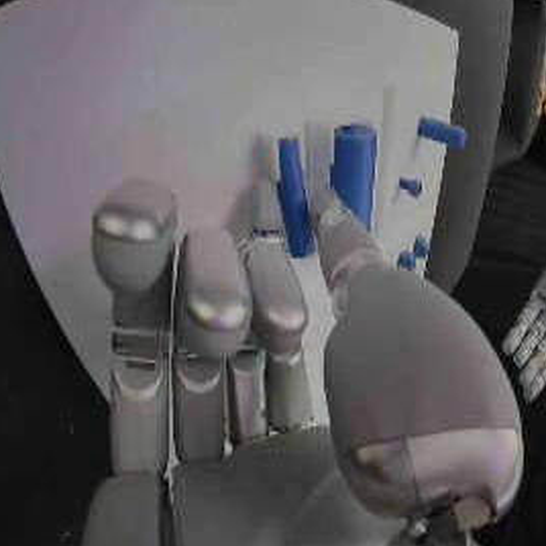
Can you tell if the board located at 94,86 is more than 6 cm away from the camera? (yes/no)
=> yes
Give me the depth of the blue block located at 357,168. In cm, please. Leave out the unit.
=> 14.4
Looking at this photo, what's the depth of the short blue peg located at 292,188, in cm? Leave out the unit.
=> 14.0
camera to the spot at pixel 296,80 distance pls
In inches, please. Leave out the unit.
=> 5.4
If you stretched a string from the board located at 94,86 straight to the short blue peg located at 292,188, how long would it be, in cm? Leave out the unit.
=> 9.9
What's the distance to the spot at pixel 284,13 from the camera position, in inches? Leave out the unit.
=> 4.6
